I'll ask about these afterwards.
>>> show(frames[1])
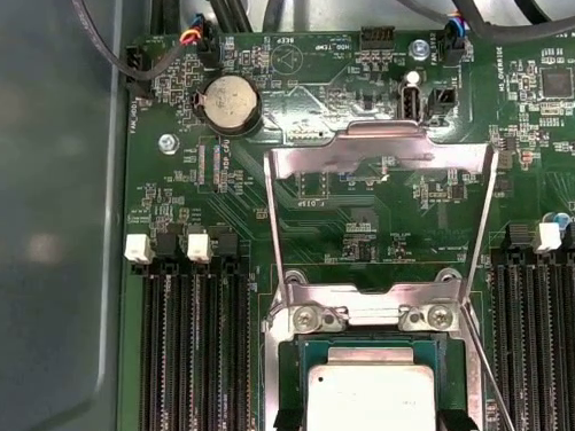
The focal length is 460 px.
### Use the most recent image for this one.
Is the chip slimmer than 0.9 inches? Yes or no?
Yes

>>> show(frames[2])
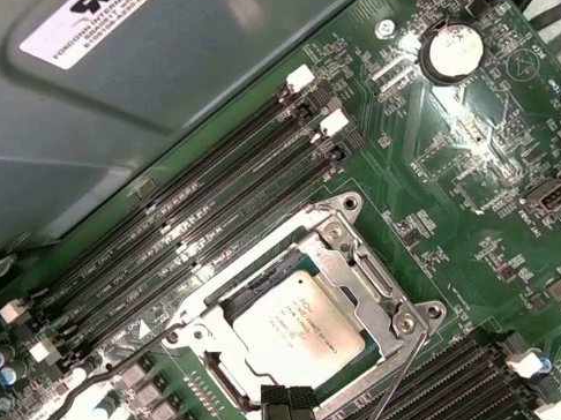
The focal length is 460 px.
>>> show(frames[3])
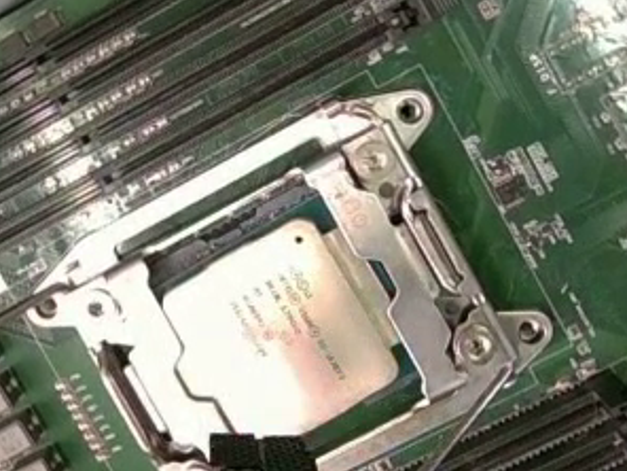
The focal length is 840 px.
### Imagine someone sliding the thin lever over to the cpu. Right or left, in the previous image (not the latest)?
Left

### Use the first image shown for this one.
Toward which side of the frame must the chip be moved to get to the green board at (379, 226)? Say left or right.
Left

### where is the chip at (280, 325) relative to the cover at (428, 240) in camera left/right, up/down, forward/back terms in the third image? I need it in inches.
Left by 1.2 inches; down by 0.7 inches; forward by 0.1 inches

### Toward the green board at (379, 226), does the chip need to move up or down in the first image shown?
Down

